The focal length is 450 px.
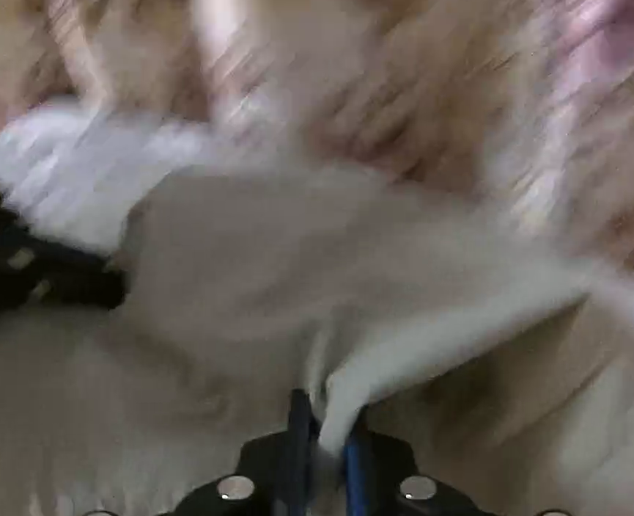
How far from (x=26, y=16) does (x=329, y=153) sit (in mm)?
437

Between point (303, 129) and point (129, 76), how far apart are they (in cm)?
22.6

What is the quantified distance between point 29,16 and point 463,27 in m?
0.499

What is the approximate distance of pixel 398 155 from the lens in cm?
38.5

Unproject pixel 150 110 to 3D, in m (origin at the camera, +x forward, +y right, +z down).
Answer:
(0.449, -0.180, -0.162)

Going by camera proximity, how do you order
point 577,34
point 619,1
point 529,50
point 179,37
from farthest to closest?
point 179,37 > point 529,50 > point 577,34 > point 619,1

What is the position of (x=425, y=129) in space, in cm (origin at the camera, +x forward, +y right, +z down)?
(38.2, 9.5, -11.4)

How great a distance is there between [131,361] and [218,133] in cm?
23.4

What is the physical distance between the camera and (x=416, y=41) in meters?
0.315

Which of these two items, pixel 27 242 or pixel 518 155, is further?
pixel 518 155

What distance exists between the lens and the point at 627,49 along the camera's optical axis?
0.627ft

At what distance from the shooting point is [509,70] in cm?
29.8

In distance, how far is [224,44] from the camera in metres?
0.287

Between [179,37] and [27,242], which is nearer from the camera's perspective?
[27,242]

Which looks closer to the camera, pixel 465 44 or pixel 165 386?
pixel 165 386

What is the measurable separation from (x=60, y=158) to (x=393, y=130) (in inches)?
11.57

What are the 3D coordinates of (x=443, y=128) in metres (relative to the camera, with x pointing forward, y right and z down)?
(0.380, 0.112, -0.117)

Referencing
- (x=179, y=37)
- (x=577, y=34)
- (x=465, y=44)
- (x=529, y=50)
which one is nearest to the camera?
(x=577, y=34)

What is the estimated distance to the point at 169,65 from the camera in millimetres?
430

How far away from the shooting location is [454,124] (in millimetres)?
374

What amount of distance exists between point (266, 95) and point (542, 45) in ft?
0.640

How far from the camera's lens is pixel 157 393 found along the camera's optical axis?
0.160 metres

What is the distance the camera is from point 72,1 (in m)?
0.332
